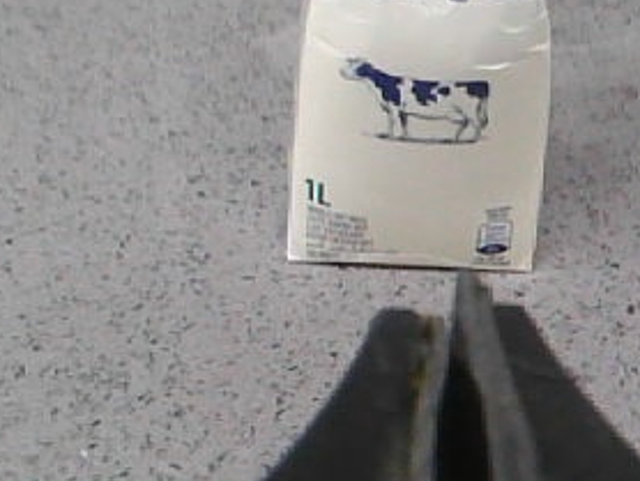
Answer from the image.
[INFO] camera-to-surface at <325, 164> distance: 31.3 centimeters
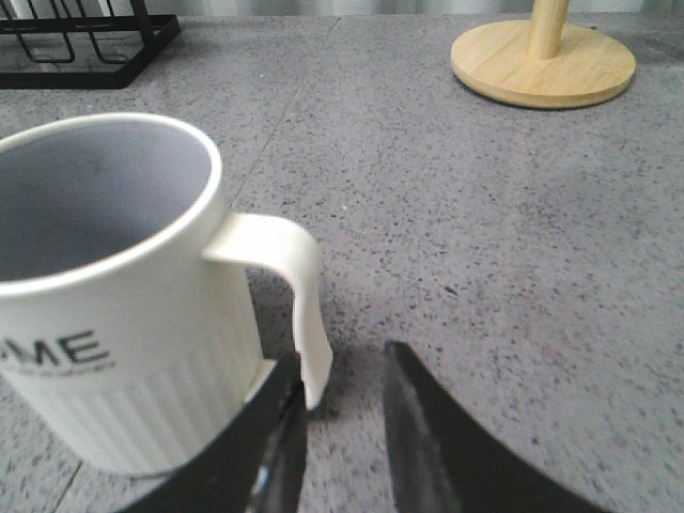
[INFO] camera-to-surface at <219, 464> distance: 7.3 centimeters
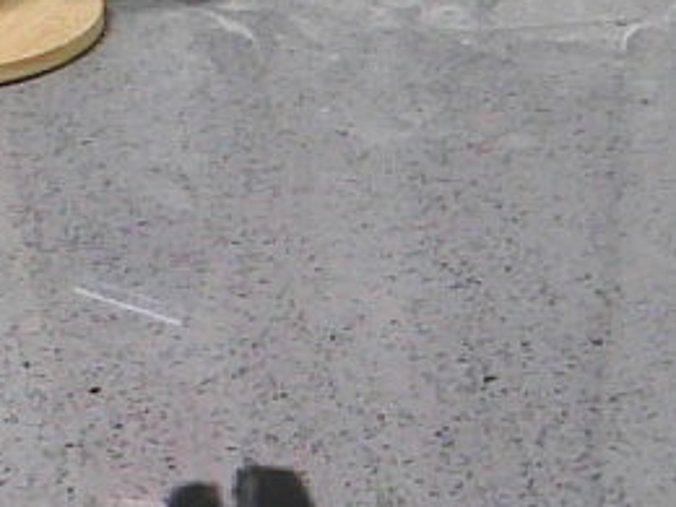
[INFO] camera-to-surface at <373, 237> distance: 42.7 centimeters
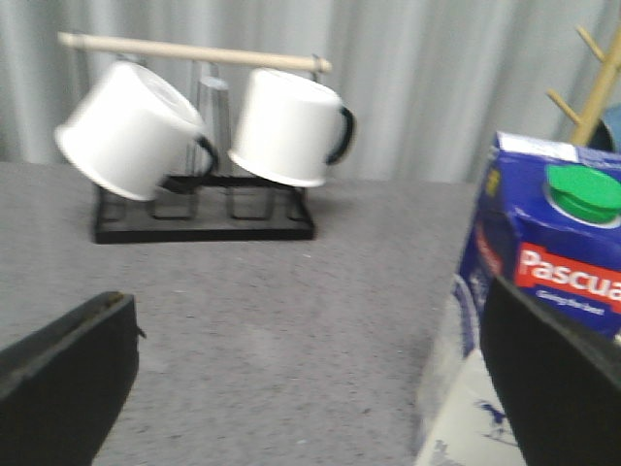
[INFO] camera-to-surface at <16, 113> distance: 57.5 centimeters
